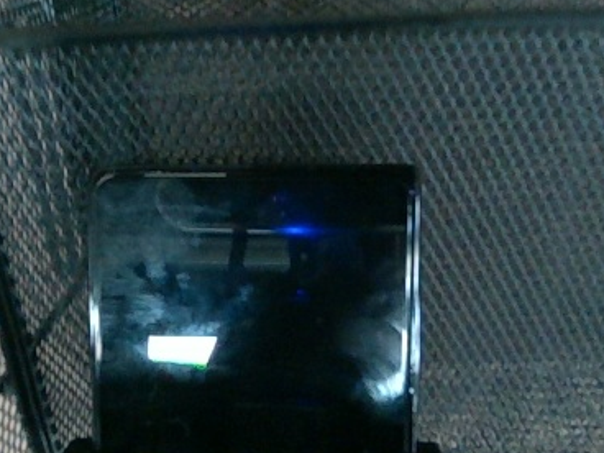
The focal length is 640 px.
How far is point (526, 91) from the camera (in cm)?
26.4
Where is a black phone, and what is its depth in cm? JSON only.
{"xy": [255, 322], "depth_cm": 13.3}
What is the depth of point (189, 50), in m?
0.253
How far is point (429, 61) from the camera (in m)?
0.258
